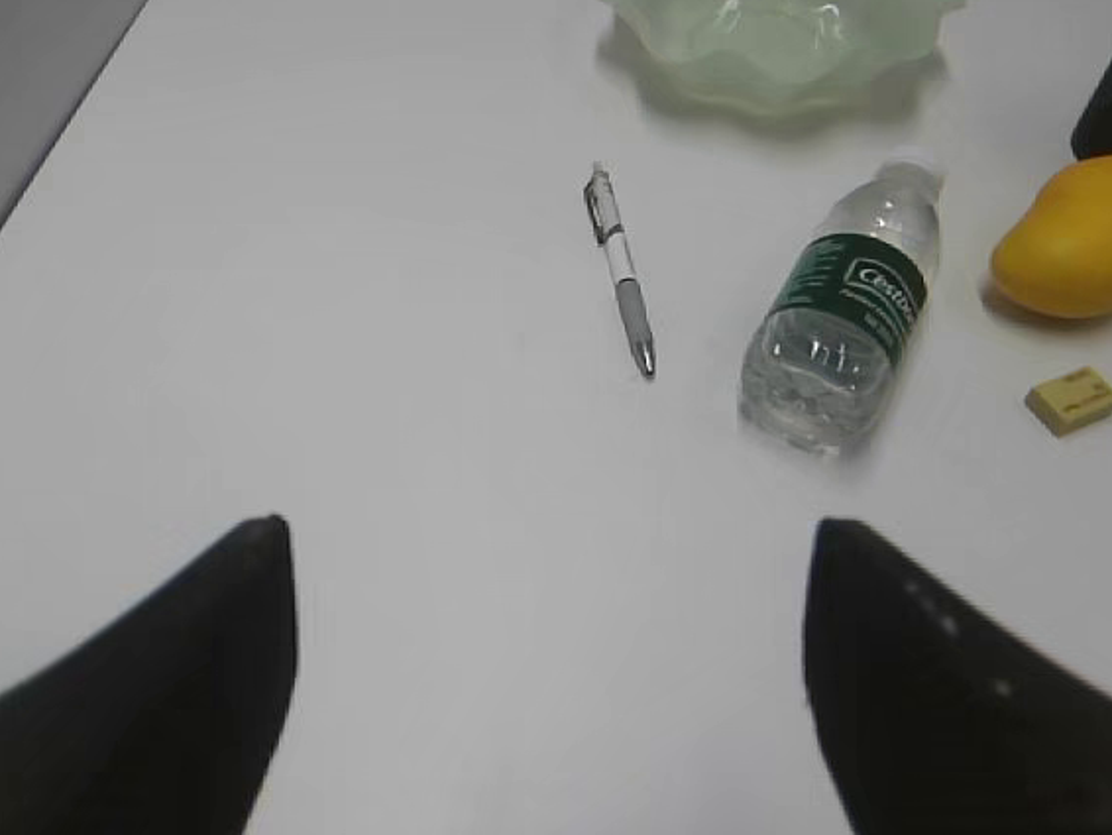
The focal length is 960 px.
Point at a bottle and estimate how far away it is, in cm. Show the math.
Location: (828, 344)
Edges: (797, 267), (912, 325)
Apparent size = √((912 − 797)² + (325 − 267)²) = 129 px
Actual size ≈ 5.3 cm
Distance = focal length × actual size ÷ apparent size = 960 × 5.3 ÷ 129 = 39.4 cm
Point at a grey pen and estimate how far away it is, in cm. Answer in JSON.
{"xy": [600, 201], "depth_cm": 51.2}
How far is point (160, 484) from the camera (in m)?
0.399
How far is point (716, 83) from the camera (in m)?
0.546
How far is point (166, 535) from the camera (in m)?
0.383
